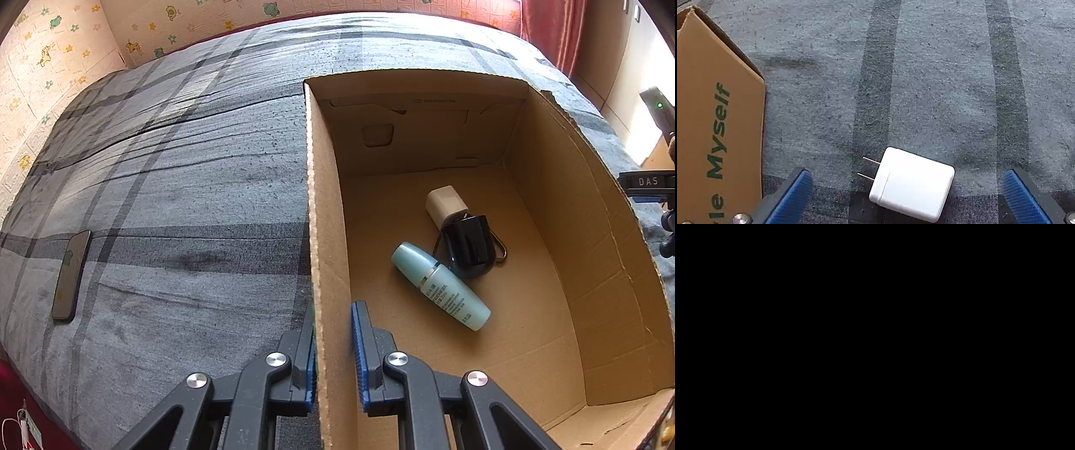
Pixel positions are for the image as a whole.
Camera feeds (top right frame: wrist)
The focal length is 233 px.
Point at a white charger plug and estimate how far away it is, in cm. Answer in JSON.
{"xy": [913, 190], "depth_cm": 14.6}
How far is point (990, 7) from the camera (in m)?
0.221
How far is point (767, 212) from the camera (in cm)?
7.1
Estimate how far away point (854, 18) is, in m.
0.215
